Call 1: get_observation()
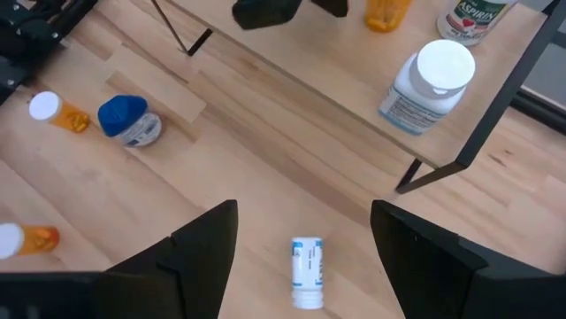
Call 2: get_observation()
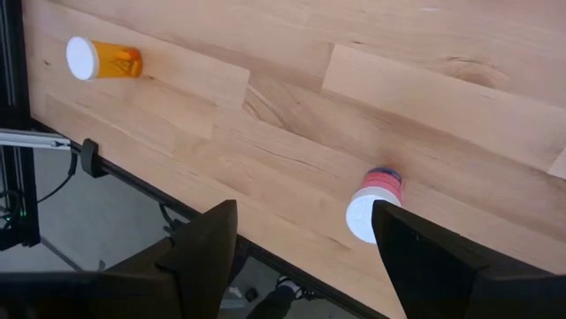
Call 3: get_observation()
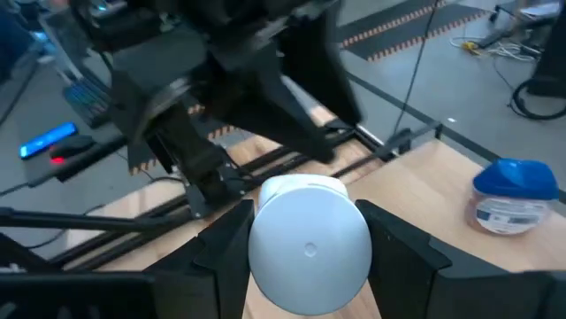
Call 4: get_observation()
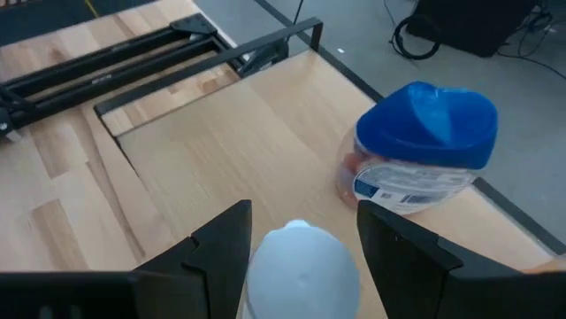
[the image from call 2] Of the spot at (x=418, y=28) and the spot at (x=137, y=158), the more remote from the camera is the spot at (x=137, y=158).
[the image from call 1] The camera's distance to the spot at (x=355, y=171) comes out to 16 in.
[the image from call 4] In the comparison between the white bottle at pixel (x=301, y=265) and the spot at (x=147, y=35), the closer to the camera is the white bottle at pixel (x=301, y=265).
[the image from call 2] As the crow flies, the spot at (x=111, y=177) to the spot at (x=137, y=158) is 4 in.
